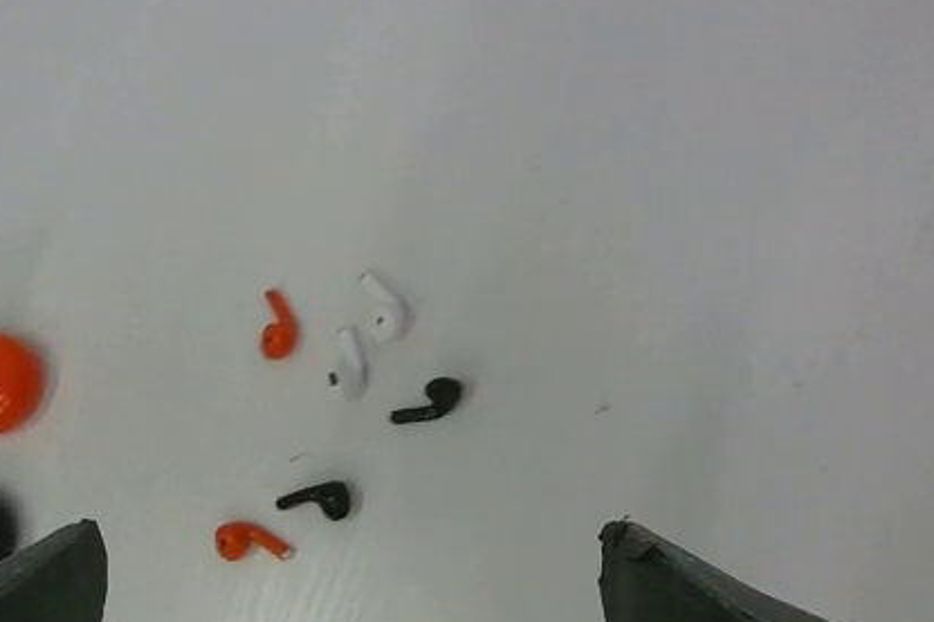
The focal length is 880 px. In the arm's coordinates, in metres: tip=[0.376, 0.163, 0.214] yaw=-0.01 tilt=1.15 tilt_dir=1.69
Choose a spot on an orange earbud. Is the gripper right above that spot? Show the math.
Orange earbud: at (239, 533)
Going straight down, the gripper lands at: (492, 605)
Offset right in the picture ~ -0.102 m
Offset up in the picture ~ 0.030 m
Picture right, in the arm's axes = (cos(yaw), sin(yaw)) = (cos(-0.01), sin(-0.01)) = (1.000, -0.010)
Picture up, in the arm's axes = (-sin(yaw), cos(yaw)) = (0.010, 1.000)
Move = offset right * picture right + offset up * picture up = -0.102 * (1.000, -0.010) + 0.030 * (0.010, 1.000) = (-0.102, 0.031) m
Goal = tip + move = (0.376, 0.163) + (-0.102, 0.031) = (0.274, 0.194) m
Distance to move = sqrt((-0.102)**2 + 0.031**2) = 0.107 m
Lined up (within 0.02 m)? 0.107 >= 0.02, so no
